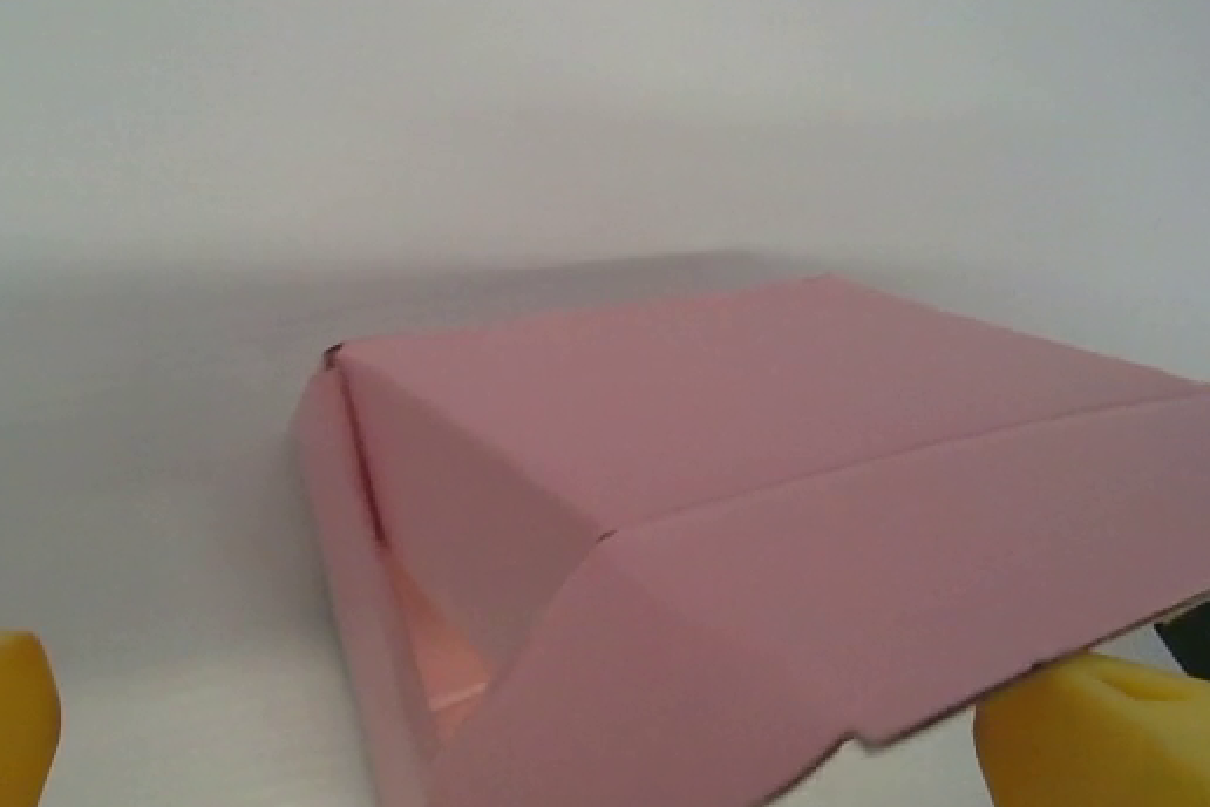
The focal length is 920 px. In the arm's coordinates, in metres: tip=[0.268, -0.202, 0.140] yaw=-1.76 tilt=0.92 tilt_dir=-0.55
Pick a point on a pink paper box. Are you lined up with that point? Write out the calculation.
Pink paper box: at (657, 550)
Going straight down, the gripper lands at: (285, 698)
Offset right in the picture ≈ 0.016 m
Offset up in the picture ≈ 0.015 m
Picture right, in the arm's axes = (cos(yaw), sin(yaw)) = (cos(-1.76), sin(-1.76)) = (-0.188, -0.982)
Picture up, in the arm's axes = (-sin(yaw), cos(yaw)) = (0.982, -0.188)
Move = offset right × picture right + offset up × picture up = 0.016 × (-0.188, -0.982) + 0.015 × (0.982, -0.188) = (0.012, -0.019) m
Goal = tip + move = (0.268, -0.202) + (0.012, -0.019) = (0.280, -0.221) m
Distance to move = √(0.012² + (-0.019)²) = 0.022 m
Lined up (within 0.02 m)? 0.022 ≥ 0.02, so no
